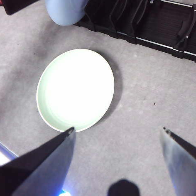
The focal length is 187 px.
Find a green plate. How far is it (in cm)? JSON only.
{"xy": [75, 89], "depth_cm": 45.7}
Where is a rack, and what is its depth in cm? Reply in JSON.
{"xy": [168, 30], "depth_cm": 41.8}
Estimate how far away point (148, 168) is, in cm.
37.1
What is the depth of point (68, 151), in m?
0.113
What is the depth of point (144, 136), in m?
0.387
